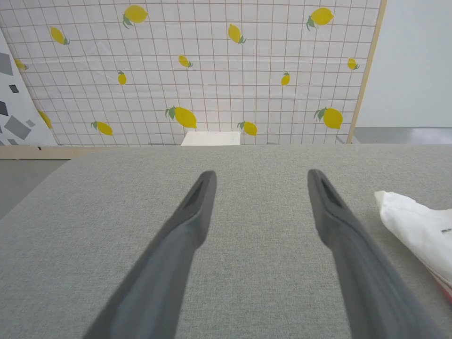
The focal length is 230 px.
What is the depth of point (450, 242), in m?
0.202
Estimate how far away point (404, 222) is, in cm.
22.2
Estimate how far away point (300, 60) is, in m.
0.804
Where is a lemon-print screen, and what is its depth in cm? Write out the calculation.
Position in the image: (197, 71)
Endpoints: (20, 73), (367, 73)
Apparent size = 367 − 20 = 347 px
True size ≈ 127.2 cm
Depth = focal length × true size / apparent size = 230 × 127.2 / 347 = 84.3 cm
